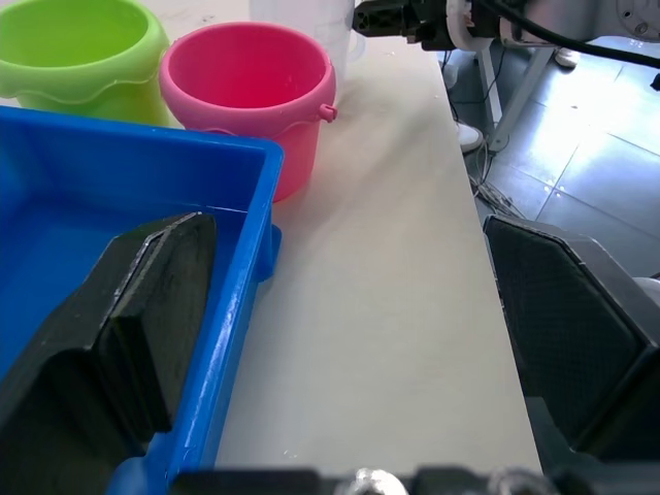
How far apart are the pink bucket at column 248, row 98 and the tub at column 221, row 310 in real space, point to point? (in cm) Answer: 20.1cm.
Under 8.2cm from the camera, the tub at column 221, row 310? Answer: No.
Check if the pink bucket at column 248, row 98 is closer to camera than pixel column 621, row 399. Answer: No.
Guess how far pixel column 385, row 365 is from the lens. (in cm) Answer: 25.0cm.
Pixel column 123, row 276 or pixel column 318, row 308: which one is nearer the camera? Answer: Pixel column 123, row 276.
